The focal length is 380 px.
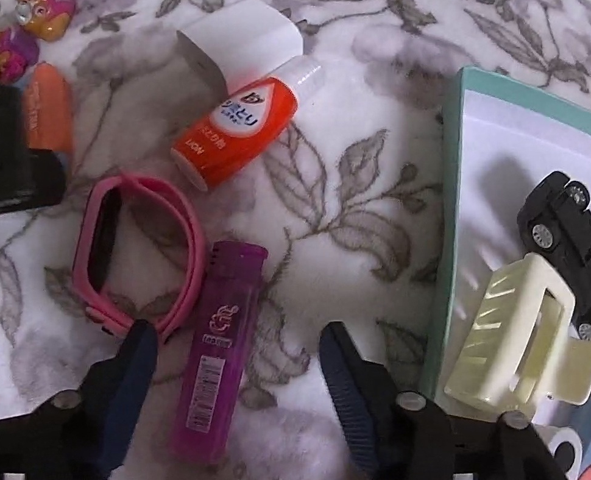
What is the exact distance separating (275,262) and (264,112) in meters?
0.06

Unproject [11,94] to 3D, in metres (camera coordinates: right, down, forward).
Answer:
(-0.042, -0.022, 0.042)

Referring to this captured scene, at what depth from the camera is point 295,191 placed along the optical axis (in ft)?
0.48

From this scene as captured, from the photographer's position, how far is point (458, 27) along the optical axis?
178mm

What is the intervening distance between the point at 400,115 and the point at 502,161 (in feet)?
0.17

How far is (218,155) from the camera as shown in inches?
5.15

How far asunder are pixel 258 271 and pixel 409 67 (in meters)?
0.12

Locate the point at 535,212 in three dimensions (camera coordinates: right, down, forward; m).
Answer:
(0.090, -0.009, 0.118)

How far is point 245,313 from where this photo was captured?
12.4cm

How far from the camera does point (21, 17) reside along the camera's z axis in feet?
0.49

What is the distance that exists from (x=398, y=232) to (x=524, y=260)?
0.168ft

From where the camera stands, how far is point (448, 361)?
0.416 ft

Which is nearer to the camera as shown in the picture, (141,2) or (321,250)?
(321,250)

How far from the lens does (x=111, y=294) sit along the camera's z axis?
13.2 cm

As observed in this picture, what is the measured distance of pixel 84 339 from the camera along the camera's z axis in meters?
0.13

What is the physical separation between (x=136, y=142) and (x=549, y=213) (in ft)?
0.57

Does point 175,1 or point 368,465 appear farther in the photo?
point 175,1

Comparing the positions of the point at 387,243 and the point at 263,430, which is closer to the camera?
the point at 263,430

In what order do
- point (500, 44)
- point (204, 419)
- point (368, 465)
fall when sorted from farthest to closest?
1. point (500, 44)
2. point (204, 419)
3. point (368, 465)

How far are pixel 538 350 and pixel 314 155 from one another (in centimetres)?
11.6

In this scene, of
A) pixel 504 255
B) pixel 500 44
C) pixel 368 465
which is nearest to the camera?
pixel 368 465

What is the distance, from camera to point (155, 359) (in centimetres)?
10.3

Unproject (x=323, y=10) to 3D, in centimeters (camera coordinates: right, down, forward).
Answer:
(2.0, -12.4, 17.7)
